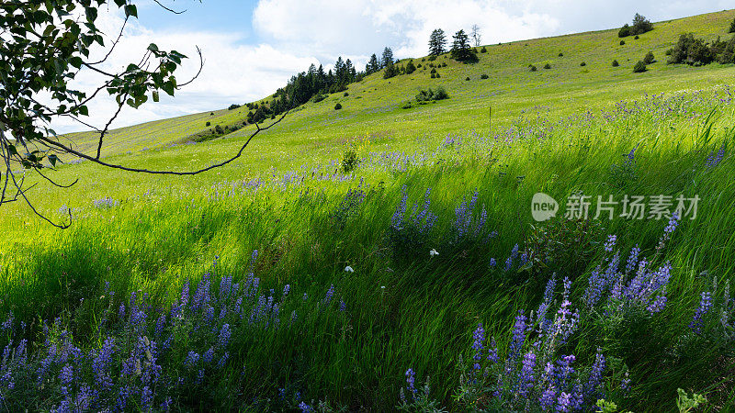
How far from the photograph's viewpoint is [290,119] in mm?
60031

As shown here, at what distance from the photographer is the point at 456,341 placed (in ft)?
6.67

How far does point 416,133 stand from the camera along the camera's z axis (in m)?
24.8

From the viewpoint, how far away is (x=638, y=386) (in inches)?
60.2

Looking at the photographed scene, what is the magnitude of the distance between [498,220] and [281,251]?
6.44ft

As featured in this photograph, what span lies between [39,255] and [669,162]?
635 centimetres

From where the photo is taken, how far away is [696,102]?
8008mm

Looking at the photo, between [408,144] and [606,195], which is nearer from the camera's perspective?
[606,195]

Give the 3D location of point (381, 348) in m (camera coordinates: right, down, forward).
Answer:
(0.08, 0.79, 2.00)

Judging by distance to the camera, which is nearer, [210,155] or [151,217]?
[151,217]

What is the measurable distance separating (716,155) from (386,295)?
13.1 feet

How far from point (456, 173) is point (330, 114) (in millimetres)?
54054

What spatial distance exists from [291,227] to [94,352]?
2096 mm

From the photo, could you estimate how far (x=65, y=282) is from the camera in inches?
113

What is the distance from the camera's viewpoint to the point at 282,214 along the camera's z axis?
4152 millimetres

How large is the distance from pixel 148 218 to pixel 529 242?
4.22 m

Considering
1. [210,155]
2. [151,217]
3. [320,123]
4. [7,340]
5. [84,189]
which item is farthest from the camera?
[320,123]

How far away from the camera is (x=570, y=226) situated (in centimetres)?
267

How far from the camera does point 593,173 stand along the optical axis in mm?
3953

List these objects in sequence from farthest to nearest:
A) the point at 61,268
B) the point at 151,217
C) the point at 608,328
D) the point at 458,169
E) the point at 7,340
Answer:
the point at 458,169 → the point at 151,217 → the point at 61,268 → the point at 7,340 → the point at 608,328

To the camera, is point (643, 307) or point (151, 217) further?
point (151, 217)

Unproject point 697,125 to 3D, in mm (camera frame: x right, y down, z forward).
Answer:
(4757, -1171, 5180)

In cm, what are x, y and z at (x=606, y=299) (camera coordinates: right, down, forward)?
(132, 51, 198)
